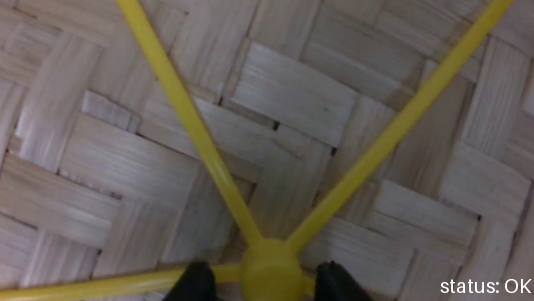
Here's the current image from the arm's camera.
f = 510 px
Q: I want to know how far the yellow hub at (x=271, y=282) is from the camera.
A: Approx. 11.1 centimeters.
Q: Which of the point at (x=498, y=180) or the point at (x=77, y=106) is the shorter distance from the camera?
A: The point at (x=77, y=106).
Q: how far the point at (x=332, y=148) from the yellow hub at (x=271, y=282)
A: Approx. 3.5 centimeters.
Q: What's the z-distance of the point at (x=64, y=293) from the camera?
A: Approx. 11.6 centimeters.
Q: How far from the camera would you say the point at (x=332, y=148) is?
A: Approx. 12.4 centimeters.
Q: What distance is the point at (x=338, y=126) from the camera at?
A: Approx. 12.3 centimeters.
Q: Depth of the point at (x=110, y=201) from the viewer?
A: Approx. 11.5 centimeters.
